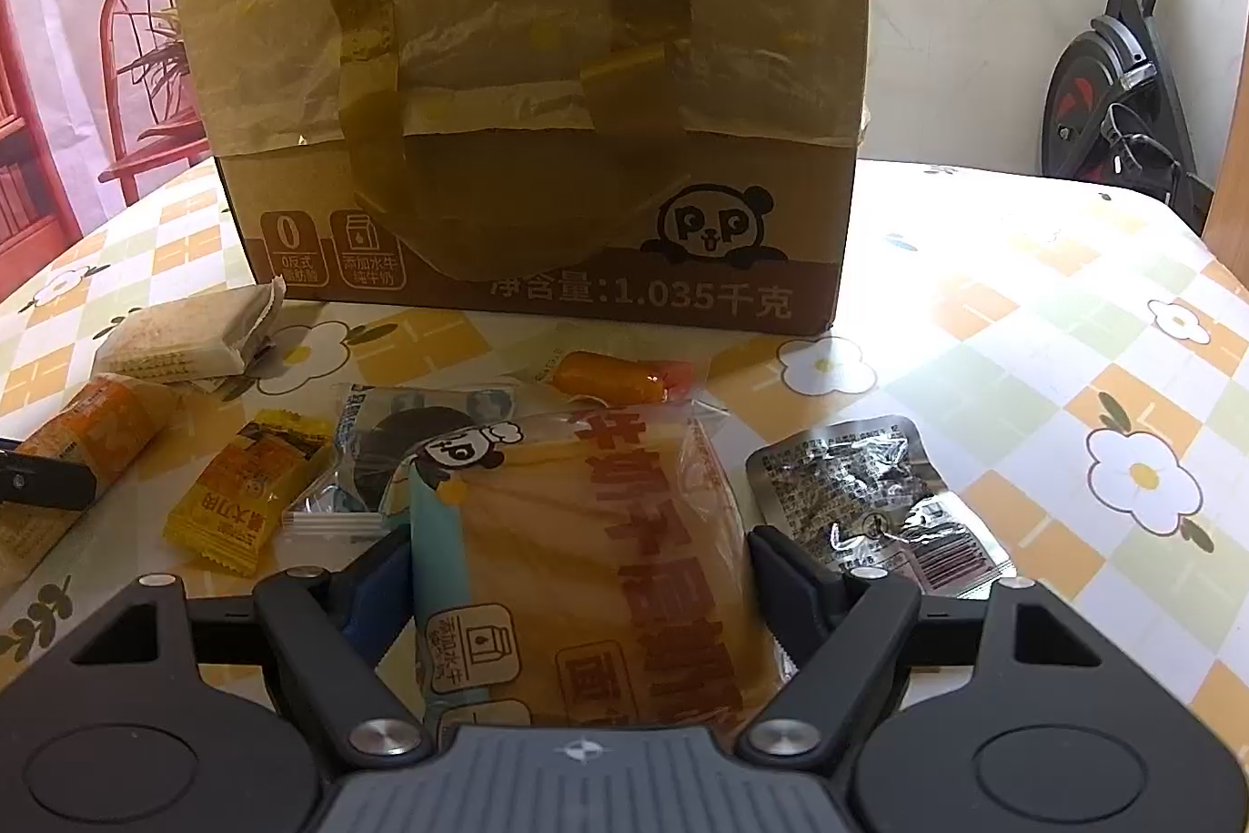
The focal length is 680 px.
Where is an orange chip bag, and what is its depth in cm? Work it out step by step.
Pixel: (580, 565)
Opposite edges: (415, 615), (748, 558)
Apparent span = √((748 - 415)² + (615 - 558)²) = 338 px
True span ≈ 6.3 cm
Depth = focal length · true span / apparent span = 680 · 6.3 / 338 = 12.7 cm
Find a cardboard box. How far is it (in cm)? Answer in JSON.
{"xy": [540, 47], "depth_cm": 21.9}
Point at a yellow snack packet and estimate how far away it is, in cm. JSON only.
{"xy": [232, 508], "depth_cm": 20.4}
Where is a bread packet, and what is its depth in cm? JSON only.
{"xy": [206, 335], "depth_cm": 26.6}
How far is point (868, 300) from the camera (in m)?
0.289
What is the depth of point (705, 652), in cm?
11.1
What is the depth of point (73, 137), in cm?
75.5
